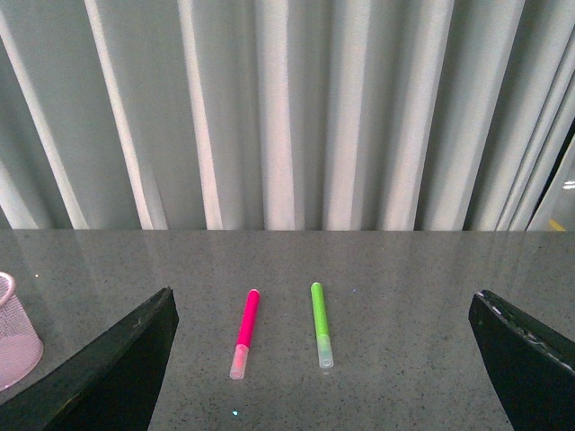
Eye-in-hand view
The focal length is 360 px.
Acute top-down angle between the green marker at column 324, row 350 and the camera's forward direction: 1 degree
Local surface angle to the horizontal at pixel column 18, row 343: 85 degrees
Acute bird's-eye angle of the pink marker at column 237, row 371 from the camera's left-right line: 86 degrees
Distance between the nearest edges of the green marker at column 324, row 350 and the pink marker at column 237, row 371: 72 mm
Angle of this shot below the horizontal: 28 degrees
